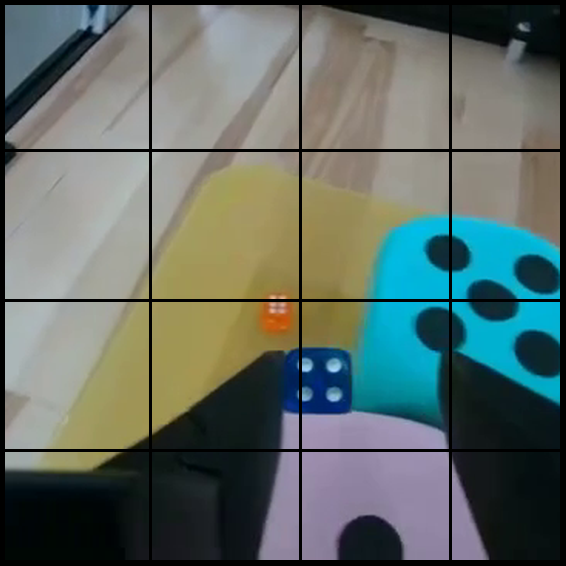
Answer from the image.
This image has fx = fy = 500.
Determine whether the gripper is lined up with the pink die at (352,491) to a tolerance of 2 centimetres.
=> no
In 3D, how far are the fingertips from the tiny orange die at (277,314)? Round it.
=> 13 centimetres
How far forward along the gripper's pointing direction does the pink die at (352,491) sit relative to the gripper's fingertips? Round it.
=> 1 centimetre
